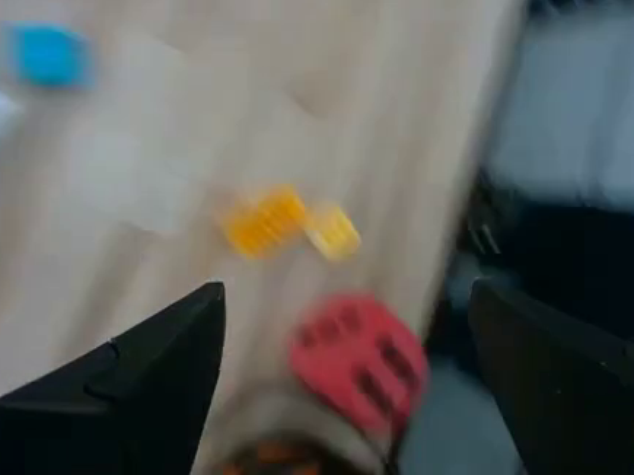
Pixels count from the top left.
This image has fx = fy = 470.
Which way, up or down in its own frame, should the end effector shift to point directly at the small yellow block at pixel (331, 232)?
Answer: It's down in the gripper's frame.
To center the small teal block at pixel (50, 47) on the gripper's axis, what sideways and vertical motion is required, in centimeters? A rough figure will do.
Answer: It's 17 centimeters to the left and 6 centimeters up.
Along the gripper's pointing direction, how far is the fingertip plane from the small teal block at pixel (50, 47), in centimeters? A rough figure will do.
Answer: That'd be 20 centimeters.
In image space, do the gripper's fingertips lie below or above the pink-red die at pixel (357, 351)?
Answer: The gripper's fingertips appear above the pink-red die at pixel (357, 351) in the frame.
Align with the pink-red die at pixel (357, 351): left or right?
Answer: Should be right.
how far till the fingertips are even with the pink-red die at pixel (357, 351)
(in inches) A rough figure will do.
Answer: I'd say 8 inches.
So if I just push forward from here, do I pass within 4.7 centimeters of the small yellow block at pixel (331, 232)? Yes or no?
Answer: No
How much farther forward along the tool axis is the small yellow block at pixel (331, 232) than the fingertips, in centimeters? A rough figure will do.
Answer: Around 27 centimeters forward.
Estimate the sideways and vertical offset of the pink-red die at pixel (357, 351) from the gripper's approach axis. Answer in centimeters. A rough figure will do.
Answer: The sideways and vertical offset from the gripper's axis to the pink-red die at pixel (357, 351) is 3 centimeters to the right and 16 centimeters down.
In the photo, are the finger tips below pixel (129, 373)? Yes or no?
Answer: No.
